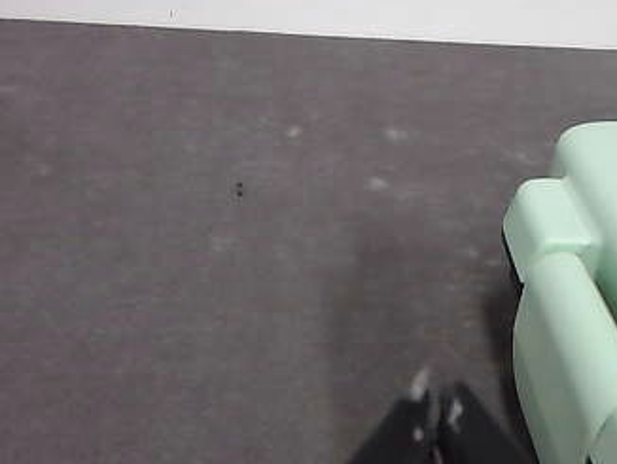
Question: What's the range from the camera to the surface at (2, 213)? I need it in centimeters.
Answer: About 44.3 cm.

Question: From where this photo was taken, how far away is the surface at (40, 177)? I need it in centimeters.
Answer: The camera is 47.6 cm from the surface at (40, 177).

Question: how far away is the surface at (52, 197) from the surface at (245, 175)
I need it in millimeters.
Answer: Straight line: 98 mm.

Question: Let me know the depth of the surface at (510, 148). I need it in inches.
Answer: Close to 20.8 in.

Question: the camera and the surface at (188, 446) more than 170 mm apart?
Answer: Yes

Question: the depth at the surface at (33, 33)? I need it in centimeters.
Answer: It's roughly 68.0 cm from the lens.

